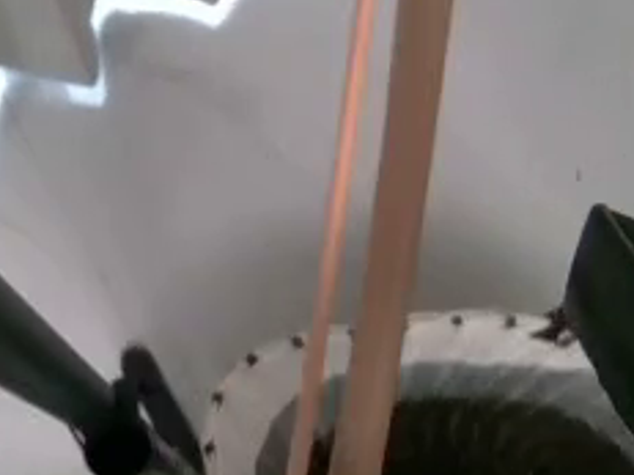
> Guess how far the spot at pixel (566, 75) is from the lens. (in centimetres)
120.9
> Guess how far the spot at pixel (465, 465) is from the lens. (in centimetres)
96.6
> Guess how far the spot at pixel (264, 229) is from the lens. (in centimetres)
111.7
